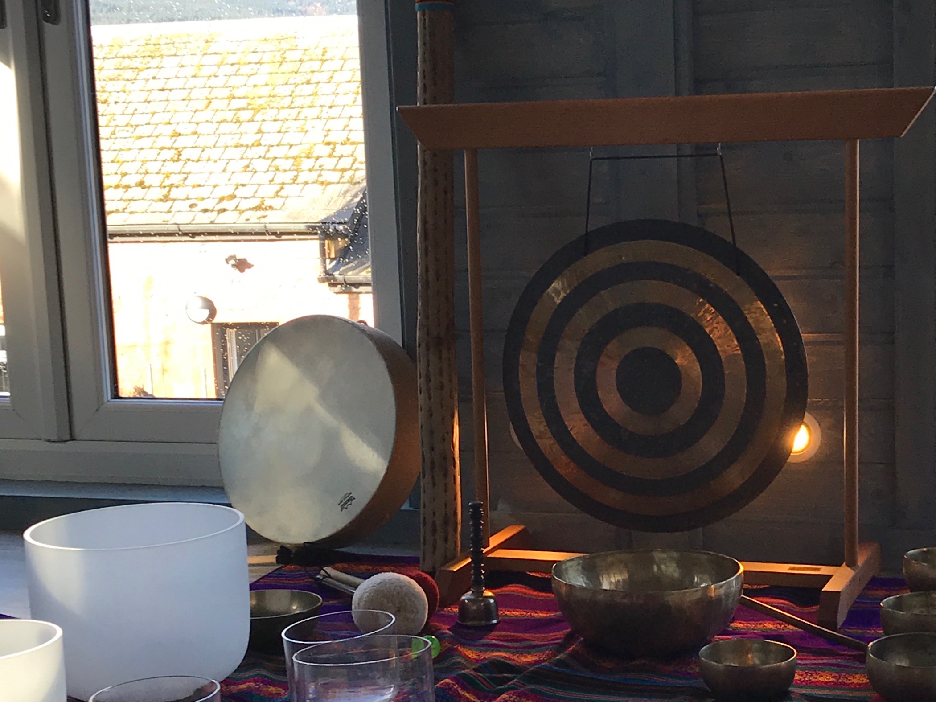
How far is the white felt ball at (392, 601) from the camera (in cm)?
189.2
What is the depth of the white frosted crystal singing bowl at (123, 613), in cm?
159.2
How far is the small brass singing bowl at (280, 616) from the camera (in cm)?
197.9
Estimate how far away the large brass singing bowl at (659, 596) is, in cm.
180.7
